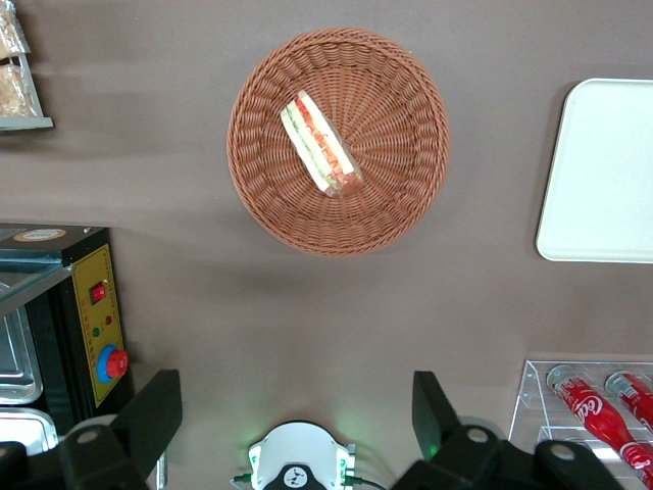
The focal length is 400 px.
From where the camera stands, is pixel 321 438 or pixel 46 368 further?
pixel 321 438

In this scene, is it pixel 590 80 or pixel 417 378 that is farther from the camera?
pixel 590 80

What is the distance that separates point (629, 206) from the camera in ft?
1.968

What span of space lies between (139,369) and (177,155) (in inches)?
15.17

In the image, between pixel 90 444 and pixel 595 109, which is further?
pixel 595 109

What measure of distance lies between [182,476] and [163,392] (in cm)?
79.1

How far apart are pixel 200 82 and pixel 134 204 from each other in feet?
0.687

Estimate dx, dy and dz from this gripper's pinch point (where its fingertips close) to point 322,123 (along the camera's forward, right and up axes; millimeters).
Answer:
(322, 4, 209)

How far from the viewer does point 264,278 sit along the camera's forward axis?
0.640 metres

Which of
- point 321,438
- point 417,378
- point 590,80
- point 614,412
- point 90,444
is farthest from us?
point 321,438

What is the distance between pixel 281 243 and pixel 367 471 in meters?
0.493

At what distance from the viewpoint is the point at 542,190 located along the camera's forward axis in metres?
0.593

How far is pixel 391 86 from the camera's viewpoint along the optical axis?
532 millimetres

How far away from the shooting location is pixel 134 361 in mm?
691

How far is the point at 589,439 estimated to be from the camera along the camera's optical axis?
0.737 metres

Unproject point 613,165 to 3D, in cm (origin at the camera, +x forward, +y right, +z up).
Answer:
(58.0, 42.0, 12.5)

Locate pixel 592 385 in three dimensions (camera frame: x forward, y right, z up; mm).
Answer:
(690, 462, -237)

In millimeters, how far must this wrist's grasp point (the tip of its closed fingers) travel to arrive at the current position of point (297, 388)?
582

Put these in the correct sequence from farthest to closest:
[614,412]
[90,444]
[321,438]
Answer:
1. [321,438]
2. [614,412]
3. [90,444]

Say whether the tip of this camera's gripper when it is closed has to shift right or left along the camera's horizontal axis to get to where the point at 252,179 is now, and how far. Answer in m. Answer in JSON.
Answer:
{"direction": "left", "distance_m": 0.095}

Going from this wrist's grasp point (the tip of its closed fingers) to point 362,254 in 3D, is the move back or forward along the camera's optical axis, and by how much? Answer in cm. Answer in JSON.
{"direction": "forward", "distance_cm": 40.2}

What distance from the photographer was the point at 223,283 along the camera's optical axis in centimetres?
64.2

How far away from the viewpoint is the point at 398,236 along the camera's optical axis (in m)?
0.557

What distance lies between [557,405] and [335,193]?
596 mm

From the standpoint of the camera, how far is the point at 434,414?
116 mm

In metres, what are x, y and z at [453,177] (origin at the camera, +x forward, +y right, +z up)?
(0.587, 0.184, 0.109)

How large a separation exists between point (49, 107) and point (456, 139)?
579 millimetres
